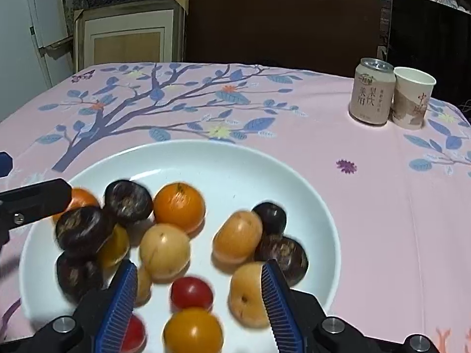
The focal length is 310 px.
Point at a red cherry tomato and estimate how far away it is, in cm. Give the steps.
Position in the image: (191, 292)
Edge pixels: (170, 293), (212, 293)
Size in pixels = 212 - 170 = 42 px
Physical size ≈ 2.8 cm
Depth = focal length × physical size / size in pixels = 310 × 2.8 / 42 = 20.7 cm
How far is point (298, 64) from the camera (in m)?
1.166
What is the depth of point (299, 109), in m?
0.445
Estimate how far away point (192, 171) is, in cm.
32.2
